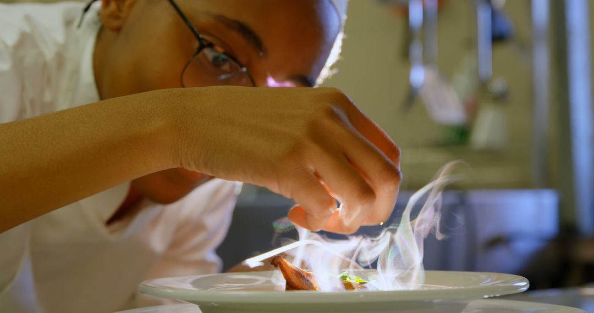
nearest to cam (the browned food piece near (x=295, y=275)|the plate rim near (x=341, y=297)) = The plate rim
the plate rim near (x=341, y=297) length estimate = 26 cm
